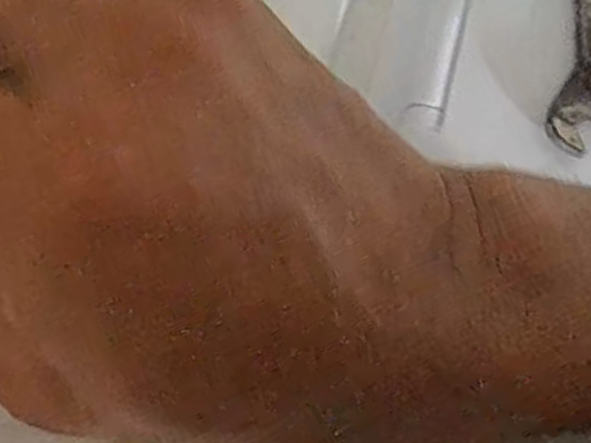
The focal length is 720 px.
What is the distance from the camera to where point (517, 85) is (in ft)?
1.37

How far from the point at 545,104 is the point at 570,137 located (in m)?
0.03

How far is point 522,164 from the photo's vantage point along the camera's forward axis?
409mm

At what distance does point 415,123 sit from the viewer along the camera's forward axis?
435 mm

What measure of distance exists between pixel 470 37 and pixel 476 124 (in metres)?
0.06

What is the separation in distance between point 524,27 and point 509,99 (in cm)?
5.2

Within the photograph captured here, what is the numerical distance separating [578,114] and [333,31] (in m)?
0.16

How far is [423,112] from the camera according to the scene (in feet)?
1.42

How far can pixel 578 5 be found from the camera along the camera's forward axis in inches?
17.17

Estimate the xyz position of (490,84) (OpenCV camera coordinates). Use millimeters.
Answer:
(115, -81, 422)

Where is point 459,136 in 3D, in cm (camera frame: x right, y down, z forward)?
(9.6, -5.0, 41.7)

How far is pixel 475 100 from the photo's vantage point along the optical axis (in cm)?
42.1

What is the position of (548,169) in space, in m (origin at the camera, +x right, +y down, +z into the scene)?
(0.145, -0.030, 0.407)

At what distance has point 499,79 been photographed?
1.381 feet

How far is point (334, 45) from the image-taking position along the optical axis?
46.8 centimetres

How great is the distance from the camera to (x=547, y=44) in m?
0.43
